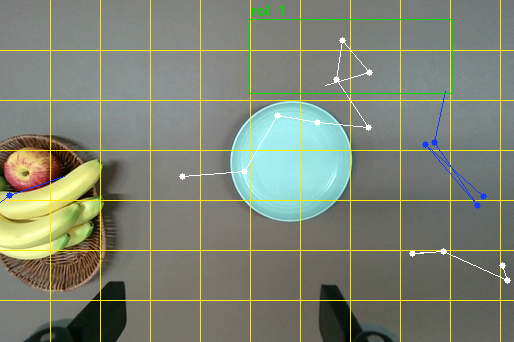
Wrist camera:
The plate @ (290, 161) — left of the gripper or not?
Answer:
no
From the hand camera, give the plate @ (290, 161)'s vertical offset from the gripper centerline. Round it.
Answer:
6 cm up
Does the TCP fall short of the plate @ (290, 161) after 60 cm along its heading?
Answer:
no
